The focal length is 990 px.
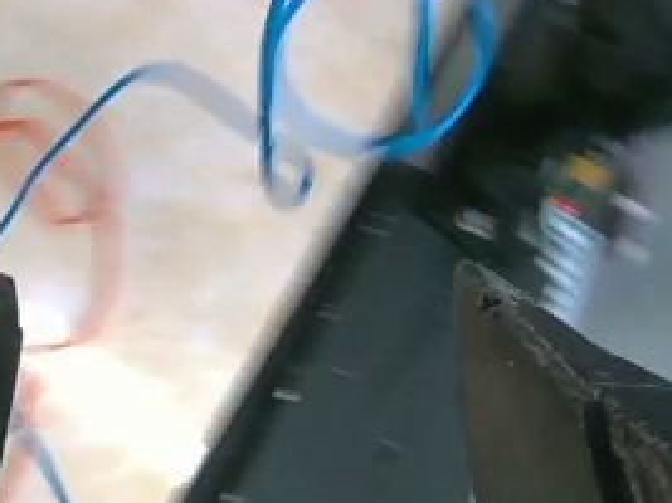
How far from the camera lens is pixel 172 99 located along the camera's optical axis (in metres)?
0.46

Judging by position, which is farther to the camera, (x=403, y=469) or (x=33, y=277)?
(x=403, y=469)

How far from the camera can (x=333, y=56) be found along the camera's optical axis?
52.5cm

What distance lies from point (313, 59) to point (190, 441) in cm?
21.1

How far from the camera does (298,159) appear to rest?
493 millimetres

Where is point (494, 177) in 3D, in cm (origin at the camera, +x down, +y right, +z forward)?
(-4.2, 8.6, 55.1)

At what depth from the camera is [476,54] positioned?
1.884 ft

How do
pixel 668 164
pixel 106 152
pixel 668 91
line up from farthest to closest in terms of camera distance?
pixel 668 164 > pixel 668 91 > pixel 106 152

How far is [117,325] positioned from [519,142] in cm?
25.7

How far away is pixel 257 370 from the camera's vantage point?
450 millimetres

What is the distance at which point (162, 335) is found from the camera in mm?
426

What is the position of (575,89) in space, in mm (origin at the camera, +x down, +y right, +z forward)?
(-83, 120, 509)

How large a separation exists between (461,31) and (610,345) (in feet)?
0.65

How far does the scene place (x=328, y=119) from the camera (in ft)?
1.68

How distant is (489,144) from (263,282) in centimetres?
16.6

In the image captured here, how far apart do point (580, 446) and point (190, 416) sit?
0.34m

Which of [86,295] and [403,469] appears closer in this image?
[86,295]

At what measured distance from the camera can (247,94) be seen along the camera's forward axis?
0.49 meters

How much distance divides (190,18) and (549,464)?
0.41 m

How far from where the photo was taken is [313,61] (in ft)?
1.69

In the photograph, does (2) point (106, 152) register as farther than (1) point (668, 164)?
No

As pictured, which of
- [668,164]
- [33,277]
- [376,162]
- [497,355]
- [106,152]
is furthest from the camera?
[668,164]

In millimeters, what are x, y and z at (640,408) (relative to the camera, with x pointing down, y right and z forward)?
(14, 28, 95)
